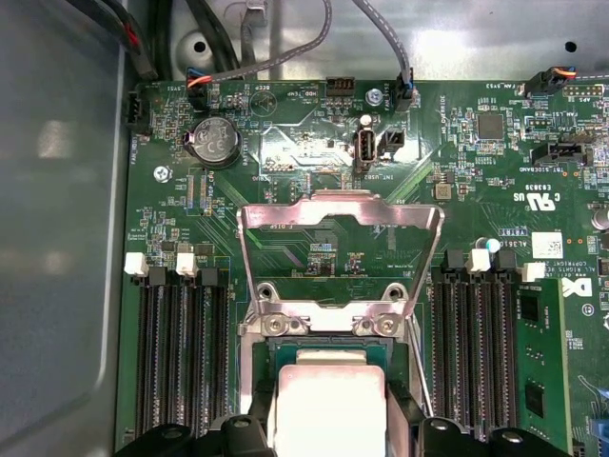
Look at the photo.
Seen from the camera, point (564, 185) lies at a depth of 16 cm.
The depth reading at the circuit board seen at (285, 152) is 17 cm.
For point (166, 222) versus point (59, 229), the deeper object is point (166, 222).
